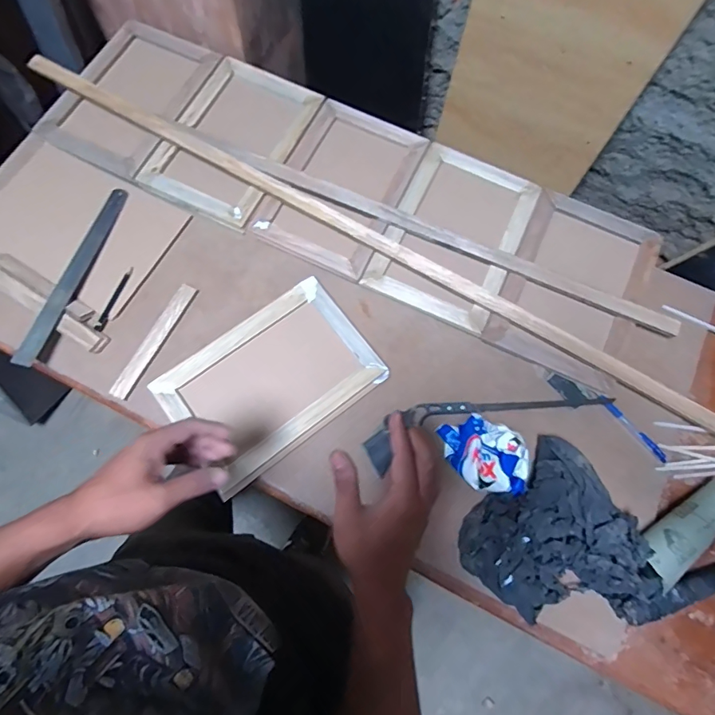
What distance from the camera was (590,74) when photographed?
0.797 m

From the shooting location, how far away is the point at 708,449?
2.222 ft

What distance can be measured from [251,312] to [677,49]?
2.721ft

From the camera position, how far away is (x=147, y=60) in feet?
2.778

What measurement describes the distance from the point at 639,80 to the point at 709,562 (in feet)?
2.514

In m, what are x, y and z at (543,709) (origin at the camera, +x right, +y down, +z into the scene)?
(0.499, 0.945, 1.221)

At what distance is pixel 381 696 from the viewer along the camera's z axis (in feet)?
1.193

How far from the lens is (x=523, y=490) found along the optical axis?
0.616 metres

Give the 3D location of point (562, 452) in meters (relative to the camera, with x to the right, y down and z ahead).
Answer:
(0.290, 0.134, 0.643)

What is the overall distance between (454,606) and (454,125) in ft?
4.115

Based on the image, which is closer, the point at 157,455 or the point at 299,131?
the point at 157,455

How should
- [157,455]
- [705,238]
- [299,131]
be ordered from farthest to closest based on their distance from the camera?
[705,238] → [299,131] → [157,455]

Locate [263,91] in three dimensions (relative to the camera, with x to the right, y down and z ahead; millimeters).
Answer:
(-172, -488, 833)

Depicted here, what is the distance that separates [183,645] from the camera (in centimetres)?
31.5

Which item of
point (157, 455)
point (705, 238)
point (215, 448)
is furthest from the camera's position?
point (705, 238)

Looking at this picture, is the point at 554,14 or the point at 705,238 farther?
the point at 705,238

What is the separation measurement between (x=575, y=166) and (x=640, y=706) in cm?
142.0

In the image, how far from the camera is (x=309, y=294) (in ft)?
2.365

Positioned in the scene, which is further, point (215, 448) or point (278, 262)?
point (278, 262)

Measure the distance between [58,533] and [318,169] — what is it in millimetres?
650

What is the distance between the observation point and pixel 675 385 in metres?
0.709

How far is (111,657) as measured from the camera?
0.287 m

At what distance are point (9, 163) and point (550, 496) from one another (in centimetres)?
101.0
